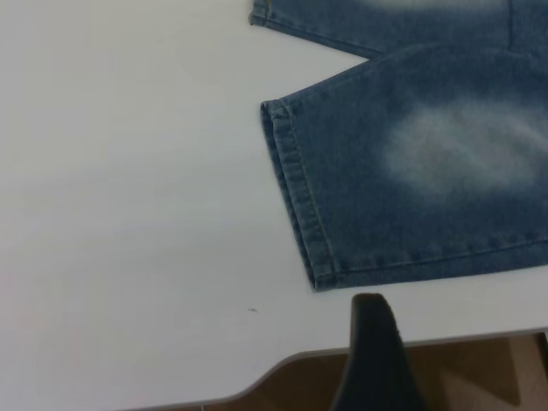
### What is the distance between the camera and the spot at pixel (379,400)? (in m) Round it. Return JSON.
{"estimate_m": 0.08}

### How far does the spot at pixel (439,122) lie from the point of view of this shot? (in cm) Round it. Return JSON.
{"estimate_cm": 47}

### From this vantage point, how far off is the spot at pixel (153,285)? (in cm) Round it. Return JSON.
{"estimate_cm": 40}

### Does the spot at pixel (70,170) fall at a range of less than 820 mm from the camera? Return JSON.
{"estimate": true}

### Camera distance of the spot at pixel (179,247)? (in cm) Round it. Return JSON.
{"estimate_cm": 42}

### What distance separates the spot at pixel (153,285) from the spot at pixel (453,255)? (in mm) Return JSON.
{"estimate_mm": 232}

